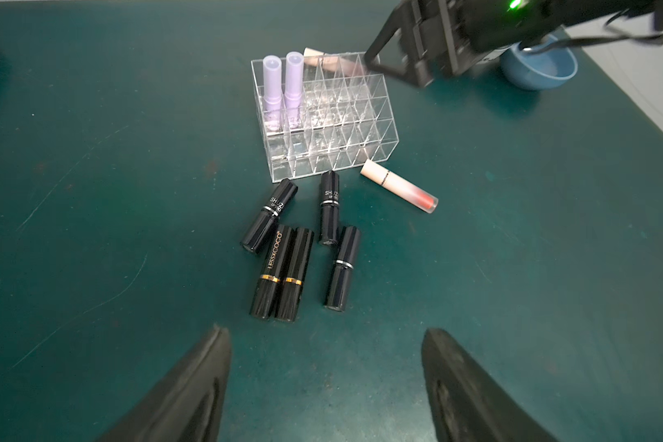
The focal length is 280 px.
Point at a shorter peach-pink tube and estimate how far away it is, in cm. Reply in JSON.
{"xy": [398, 185], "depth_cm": 31.1}
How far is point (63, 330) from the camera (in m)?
0.215
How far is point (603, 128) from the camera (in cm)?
44.1
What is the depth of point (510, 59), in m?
0.423
